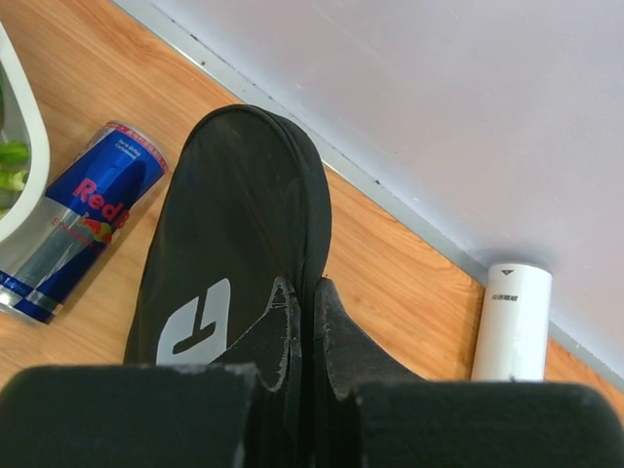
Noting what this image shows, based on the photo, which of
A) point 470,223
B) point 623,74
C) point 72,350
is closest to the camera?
point 623,74

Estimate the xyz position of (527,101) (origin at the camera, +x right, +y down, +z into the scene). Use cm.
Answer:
(15.4, -9.5, 30.0)

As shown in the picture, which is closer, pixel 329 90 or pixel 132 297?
pixel 132 297

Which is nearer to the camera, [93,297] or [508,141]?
[93,297]

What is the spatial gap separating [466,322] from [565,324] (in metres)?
0.178

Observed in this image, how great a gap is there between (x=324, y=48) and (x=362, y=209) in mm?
155

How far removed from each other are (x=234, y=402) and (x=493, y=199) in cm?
41.7

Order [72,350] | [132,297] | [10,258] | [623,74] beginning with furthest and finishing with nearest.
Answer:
1. [132,297]
2. [72,350]
3. [623,74]
4. [10,258]

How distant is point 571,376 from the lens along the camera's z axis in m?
0.532

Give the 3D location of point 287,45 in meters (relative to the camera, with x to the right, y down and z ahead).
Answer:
(-0.021, -0.157, 0.351)

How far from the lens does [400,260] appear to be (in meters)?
0.433

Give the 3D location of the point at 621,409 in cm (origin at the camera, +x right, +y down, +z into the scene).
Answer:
(42.6, 24.2, 57.0)

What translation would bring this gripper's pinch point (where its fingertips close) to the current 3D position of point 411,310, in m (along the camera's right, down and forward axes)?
(0.103, 0.059, 0.279)

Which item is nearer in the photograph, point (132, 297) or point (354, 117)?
point (132, 297)

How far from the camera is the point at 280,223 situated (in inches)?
5.87

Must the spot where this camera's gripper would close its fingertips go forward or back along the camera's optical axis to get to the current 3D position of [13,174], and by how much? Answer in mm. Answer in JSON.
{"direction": "forward", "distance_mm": 80}

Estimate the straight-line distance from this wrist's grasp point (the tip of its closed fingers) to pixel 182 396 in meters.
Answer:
0.118

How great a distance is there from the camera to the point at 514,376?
404 millimetres

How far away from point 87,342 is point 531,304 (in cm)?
40.3

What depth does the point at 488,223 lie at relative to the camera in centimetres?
44.0

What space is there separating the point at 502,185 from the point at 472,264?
5.32 inches

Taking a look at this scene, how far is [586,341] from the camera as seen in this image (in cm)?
55.5

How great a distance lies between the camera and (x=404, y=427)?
0.031 metres

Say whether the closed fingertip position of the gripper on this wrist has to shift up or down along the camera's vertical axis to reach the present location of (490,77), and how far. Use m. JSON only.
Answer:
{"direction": "up", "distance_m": 0.130}

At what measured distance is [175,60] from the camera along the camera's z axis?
1.171 ft

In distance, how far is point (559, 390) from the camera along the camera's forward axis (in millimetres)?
33

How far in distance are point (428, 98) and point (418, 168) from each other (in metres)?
0.089
